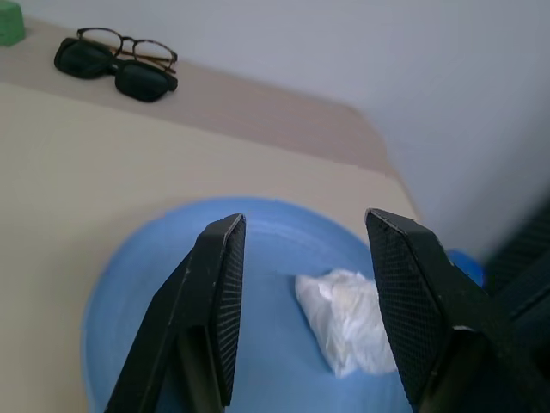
Depth of the white crumpled wad seen at 344,317 from the viewer? A rough figure will do.
Answer: That's 0.20m.
How far do you reckon the white crumpled wad seen at 344,317 is from the surface at 427,343? A rough figure will do.
Answer: The distance is about 0.15m.
Is the surface at 445,274 at a shallower depth than the surface at 375,221? (yes/no)
Answer: Yes
Distance between the surface at 189,88 and the surface at 405,231 please
A rough figure will do.
Answer: approx 0.44m
Tell me the distance between the surface at 445,274 and the surface at 344,184. A rough figure will do.
Answer: Just about 0.32m.
depth check: the surface at 189,88 vs the surface at 259,337, which is farther
Answer: The surface at 189,88 sits farther back.
